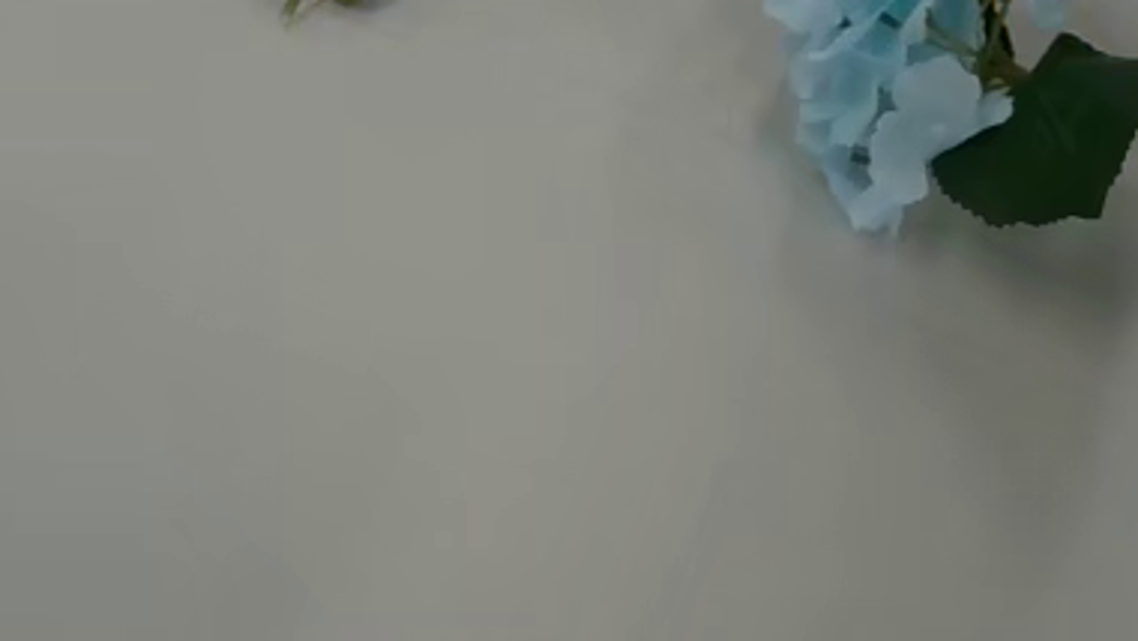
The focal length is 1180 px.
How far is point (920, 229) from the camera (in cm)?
47.4
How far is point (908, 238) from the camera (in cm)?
47.1
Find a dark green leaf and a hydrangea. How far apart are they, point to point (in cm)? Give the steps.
Dark green leaf: at (1070, 130), depth ≈ 40.4 cm
Hydrangea: at (896, 25), depth ≈ 43.5 cm
Gap in the image plane ≈ 7.2 cm
Depth gap = 43.5 - 40.4 = 3.1 cm
Distance = sqrt(gap in the image plane^2 + depth gap^2) = sqrt(7.2^2 + 3.1^2) = 7.8 cm
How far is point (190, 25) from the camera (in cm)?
47.6
